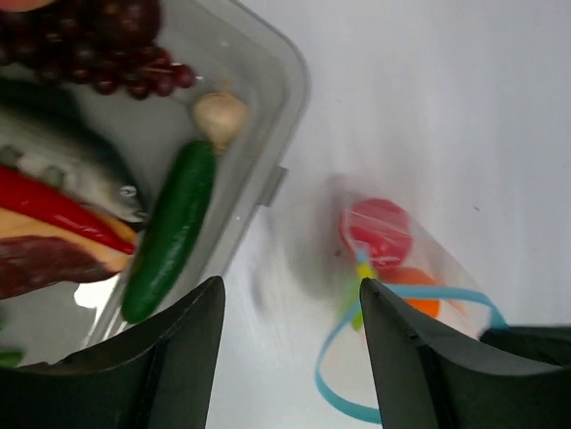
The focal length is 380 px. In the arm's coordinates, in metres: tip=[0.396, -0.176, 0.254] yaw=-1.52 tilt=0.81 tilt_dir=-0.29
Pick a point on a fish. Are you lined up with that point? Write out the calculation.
Fish: pixel (55, 157)
Going straight down, the gripper lands at: (230, 241)
Error right in the image ≈ -0.126 m
Error up in the image ≈ 0.062 m
Image right, in the arm's axes = (cos(yaw), sin(yaw)) = (cos(-1.52), sin(-1.52)) = (0.051, -0.999)
Image up, in the arm's axes = (-sin(yaw), cos(yaw)) = (0.999, 0.051)
Move = error right · image right + error up · image up = -0.126 · (0.051, -0.999) + 0.062 · (0.999, 0.051) = (0.056, 0.129) m
Target = tip + move = (0.396, -0.176) + (0.056, 0.129) = (0.452, -0.047) m
Distance to move = √(0.056² + 0.129²) = 0.141 m
Lined up (within 0.02 m)? 0.141 ≥ 0.02, so no
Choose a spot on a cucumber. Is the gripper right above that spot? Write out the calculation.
Cucumber: pixel (173, 230)
Going straight down, the gripper lands at: (230, 241)
Error right in the image ≈ -0.041 m
Error up in the image ≈ 0.006 m
Image right, in the arm's axes = (cos(yaw), sin(yaw)) = (cos(-1.52), sin(-1.52)) = (0.051, -0.999)
Image up, in the arm's axes = (-sin(yaw), cos(yaw)) = (0.999, 0.051)
Move = error right · image right + error up · image up = -0.041 · (0.051, -0.999) + 0.006 · (0.999, 0.051) = (0.004, 0.041) m
Target = tip + move = (0.396, -0.176) + (0.004, 0.041) = (0.400, -0.135) m
Distance to move = √(0.004² + 0.041²) = 0.041 m
Lined up (within 0.02 m)? 0.041 ≥ 0.02, so no
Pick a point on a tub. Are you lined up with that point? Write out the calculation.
Tub: pixel (297, 79)
Going straight down, the gripper lands at: (230, 241)
Error right in the image ≈ 0.052 m
Error up in the image ≈ 0.126 m
Image right, in the arm's axes = (cos(yaw), sin(yaw)) = (cos(-1.52), sin(-1.52)) = (0.051, -0.999)
Image up, in the arm's axes = (-sin(yaw), cos(yaw)) = (0.999, 0.051)
Move = error right · image right + error up · image up = 0.052 · (0.051, -0.999) + 0.126 · (0.999, 0.051) = (0.129, -0.046) m
Target = tip + move = (0.396, -0.176) + (0.129, -0.046) = (0.525, -0.222) m
Distance to move = √(0.129² + (-0.046)²) = 0.137 m
Lined up (within 0.02 m)? 0.137 ≥ 0.02, so no
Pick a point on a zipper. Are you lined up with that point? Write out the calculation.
Zipper: pixel (338, 392)
Going straight down, the gripper lands at: (230, 241)
Error right in the image ≈ 0.142 m
Error up in the image ≈ -0.195 m
Image right, in the arm's axes = (cos(yaw), sin(yaw)) = (cos(-1.52), sin(-1.52)) = (0.051, -0.999)
Image up, in the arm's axes = (-sin(yaw), cos(yaw)) = (0.999, 0.051)
Move = error right · image right + error up · image up = 0.142 · (0.051, -0.999) + (-0.195) · (0.999, 0.051) = (-0.188, -0.152) m
Target = tip + move = (0.396, -0.176) + (-0.188, -0.152) = (0.208, -0.328) m
Distance to move = √((-0.188)² + (-0.152)²) = 0.242 m
Lined up (within 0.02 m)? 0.242 ≥ 0.02, so no
